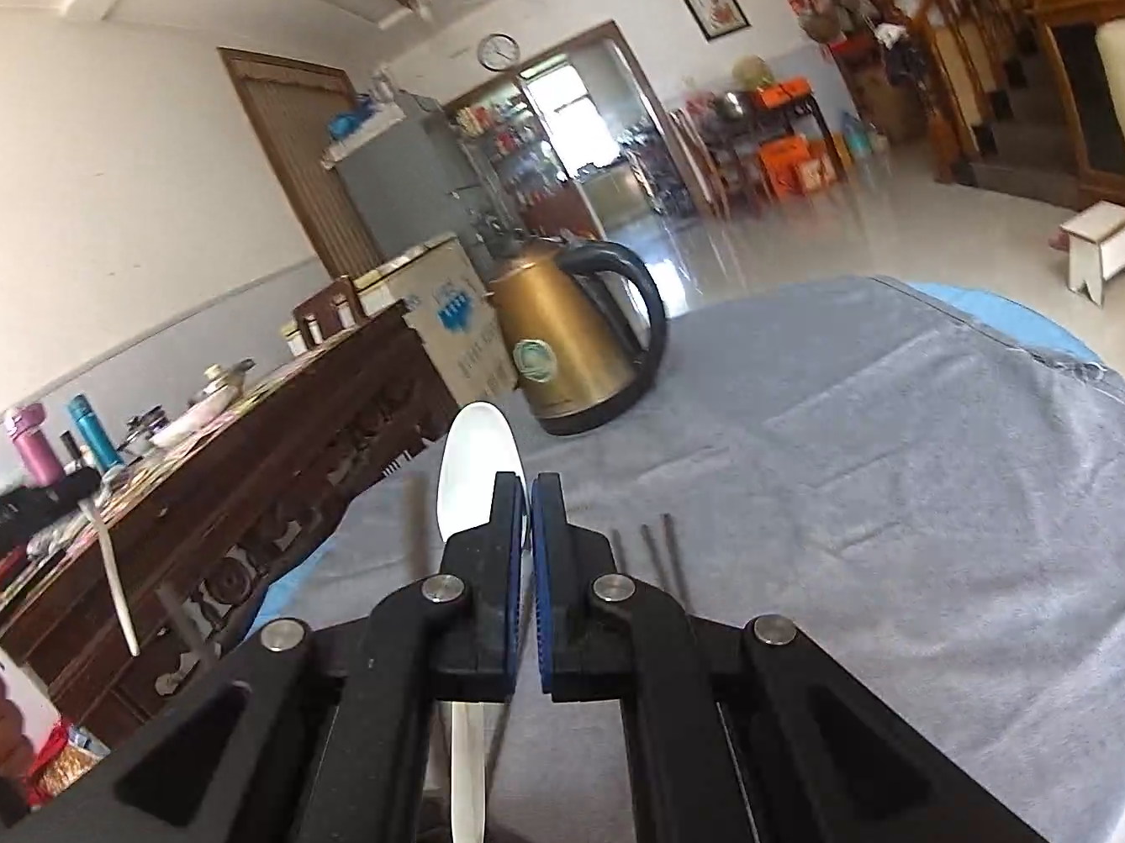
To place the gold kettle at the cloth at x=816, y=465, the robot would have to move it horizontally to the right in the image.
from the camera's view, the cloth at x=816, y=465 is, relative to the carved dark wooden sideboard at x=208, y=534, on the right.
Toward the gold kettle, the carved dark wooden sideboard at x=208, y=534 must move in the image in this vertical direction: up.
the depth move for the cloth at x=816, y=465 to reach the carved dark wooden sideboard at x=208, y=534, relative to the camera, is farther
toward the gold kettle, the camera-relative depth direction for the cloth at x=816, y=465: farther
